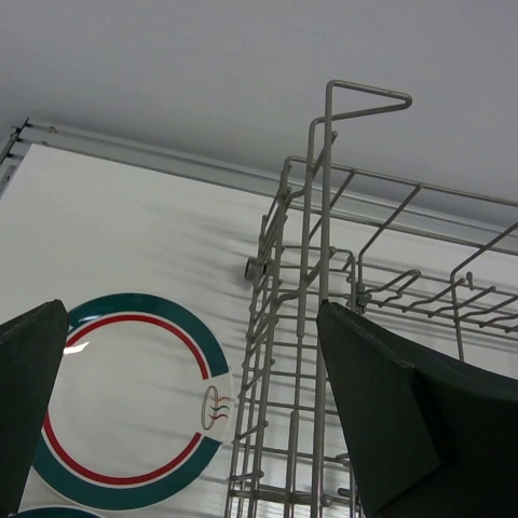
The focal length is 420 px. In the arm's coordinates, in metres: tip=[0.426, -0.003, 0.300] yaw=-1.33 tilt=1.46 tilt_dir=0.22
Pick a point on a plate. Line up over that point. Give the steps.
Plate: at (141, 404)
Spot straight below the gripper: (160, 452)
Error right in the image ≈ -0.020 m
Error up in the image ≈ 0.042 m
Image right, in the arm's axes = (cos(yaw), sin(yaw)) = (cos(-1.33), sin(-1.33)) = (0.238, -0.971)
Image up, in the arm's axes = (-sin(yaw), cos(yaw)) = (0.971, 0.238)
Move = error right × image right + error up × image up = -0.020 × (0.238, -0.971) + 0.042 × (0.971, 0.238) = (0.036, 0.029) m
Target = tip + move = (0.426, -0.003) + (0.036, 0.029) = (0.462, 0.026) m
Distance to move = √(0.036² + 0.029²) = 0.046 m
Already lined up (within 0.02 m)? 0.046 ≥ 0.02, so no
